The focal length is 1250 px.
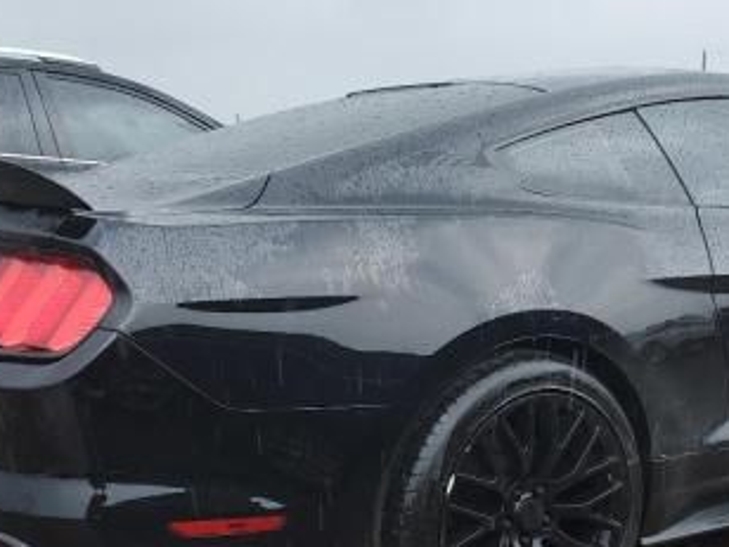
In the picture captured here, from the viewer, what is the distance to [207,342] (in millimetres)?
2415

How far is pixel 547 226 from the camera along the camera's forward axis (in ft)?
9.42

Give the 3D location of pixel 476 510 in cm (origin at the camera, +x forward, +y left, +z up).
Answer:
(267, -24, -51)

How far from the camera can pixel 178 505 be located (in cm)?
242

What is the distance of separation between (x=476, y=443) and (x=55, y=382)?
2.88 feet

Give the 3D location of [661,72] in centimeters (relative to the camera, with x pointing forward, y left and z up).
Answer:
(340, -81, 55)

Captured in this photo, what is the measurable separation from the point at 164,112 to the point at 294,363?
4069mm

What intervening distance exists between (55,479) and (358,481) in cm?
58

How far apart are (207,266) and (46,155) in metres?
3.66

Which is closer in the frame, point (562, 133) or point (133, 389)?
point (133, 389)

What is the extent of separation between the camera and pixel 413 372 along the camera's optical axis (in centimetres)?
256

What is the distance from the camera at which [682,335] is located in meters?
2.97

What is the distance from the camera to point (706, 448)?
3.02 meters

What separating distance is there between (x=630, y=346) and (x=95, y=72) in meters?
3.99

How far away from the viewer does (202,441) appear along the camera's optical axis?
2423mm

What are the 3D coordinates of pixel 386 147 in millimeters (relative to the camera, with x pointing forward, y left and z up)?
(2827, -53, 278)

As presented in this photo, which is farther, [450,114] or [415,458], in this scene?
[450,114]

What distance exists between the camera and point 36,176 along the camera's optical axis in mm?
2524

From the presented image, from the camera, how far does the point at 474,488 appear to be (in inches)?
105

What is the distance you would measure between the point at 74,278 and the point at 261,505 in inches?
22.3

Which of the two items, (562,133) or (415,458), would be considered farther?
(562,133)
